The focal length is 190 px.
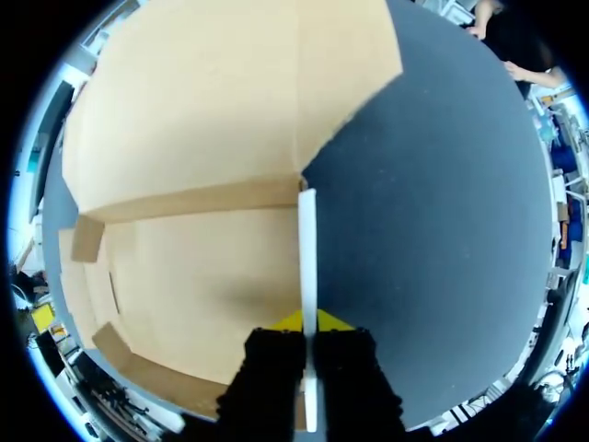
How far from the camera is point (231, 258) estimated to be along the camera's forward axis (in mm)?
103

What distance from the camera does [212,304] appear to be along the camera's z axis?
110mm

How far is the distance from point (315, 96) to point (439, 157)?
0.098 m

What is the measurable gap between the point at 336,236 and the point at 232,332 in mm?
93

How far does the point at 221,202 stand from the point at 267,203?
0.027 meters

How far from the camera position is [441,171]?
10.9 cm

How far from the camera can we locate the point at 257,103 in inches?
3.97

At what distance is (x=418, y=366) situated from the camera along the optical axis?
11.7 centimetres

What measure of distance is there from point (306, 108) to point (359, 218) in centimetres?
7.9

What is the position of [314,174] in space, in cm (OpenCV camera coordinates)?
(0.4, -3.6, 10.7)

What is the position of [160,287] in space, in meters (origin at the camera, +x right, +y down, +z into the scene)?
(-0.109, 0.038, 0.109)

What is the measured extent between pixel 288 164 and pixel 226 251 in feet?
0.203

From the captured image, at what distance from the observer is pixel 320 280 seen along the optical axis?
0.110 metres

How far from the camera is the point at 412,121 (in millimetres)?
106

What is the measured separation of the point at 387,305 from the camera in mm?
112

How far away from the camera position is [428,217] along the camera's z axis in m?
0.110

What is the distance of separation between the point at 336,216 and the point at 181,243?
97 mm

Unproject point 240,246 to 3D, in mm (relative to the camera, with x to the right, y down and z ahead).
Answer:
(-37, 5, 103)
